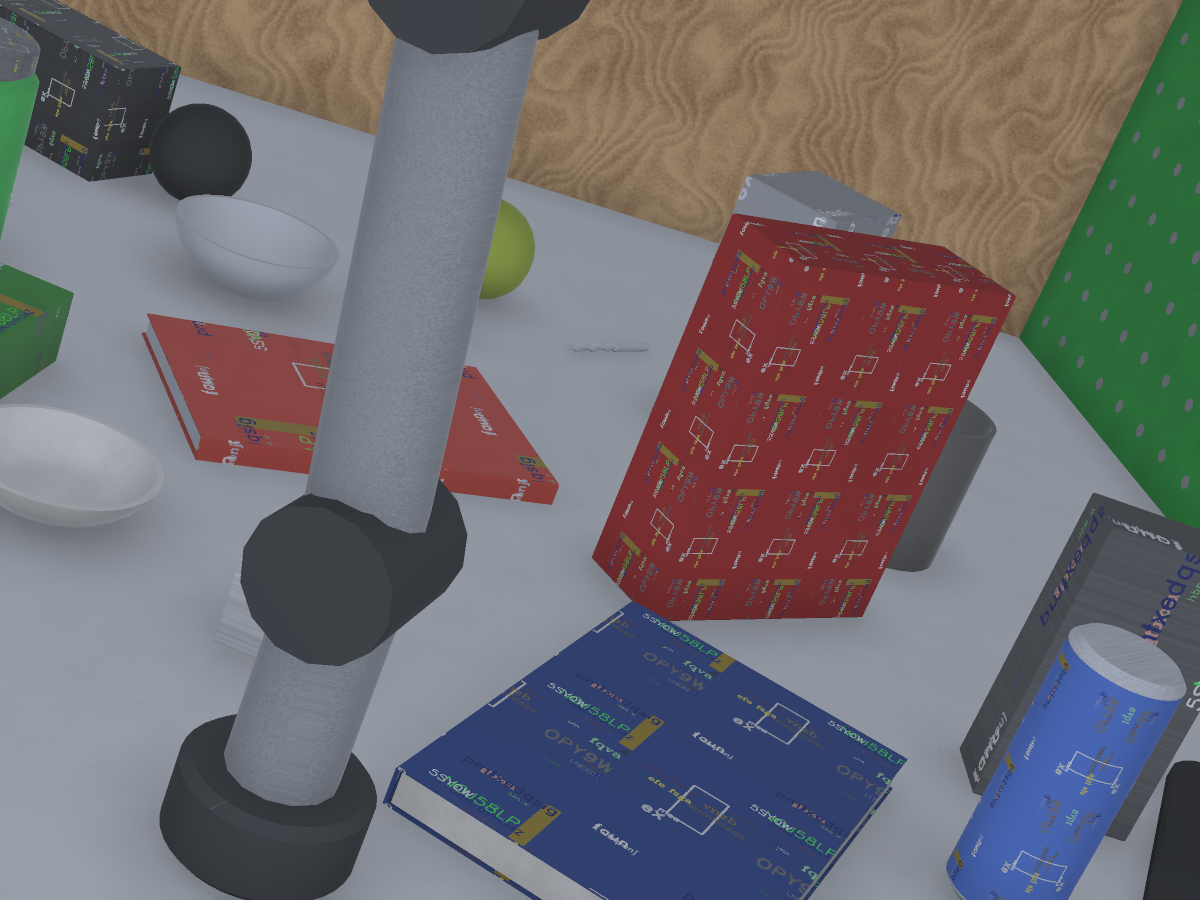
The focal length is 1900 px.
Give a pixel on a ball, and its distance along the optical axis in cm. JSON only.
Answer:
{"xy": [200, 152], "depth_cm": 122.5}

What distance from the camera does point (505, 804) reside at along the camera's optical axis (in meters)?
0.747

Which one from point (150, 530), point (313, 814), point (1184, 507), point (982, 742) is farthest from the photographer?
point (1184, 507)

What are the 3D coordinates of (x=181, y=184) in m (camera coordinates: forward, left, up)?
(1.235, 0.272, 0.173)

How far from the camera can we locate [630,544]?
98.4 centimetres

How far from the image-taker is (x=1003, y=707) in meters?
0.927

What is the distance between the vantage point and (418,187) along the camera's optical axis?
585 millimetres

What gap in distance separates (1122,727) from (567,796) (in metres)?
0.231

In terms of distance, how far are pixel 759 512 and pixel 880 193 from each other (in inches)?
28.85

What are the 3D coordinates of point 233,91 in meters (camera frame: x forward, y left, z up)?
(1.528, 0.295, 0.288)

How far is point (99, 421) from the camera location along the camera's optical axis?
0.898 metres

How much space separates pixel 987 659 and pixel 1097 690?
0.960 ft

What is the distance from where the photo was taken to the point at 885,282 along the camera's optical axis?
0.928 meters

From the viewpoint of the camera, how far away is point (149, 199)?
1247 millimetres

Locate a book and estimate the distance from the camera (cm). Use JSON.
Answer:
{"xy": [648, 776], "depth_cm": 80.3}

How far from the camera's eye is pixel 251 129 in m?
1.457

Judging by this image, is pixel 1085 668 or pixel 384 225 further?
pixel 1085 668

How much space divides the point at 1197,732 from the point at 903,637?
0.184 m

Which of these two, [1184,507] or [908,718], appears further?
[1184,507]
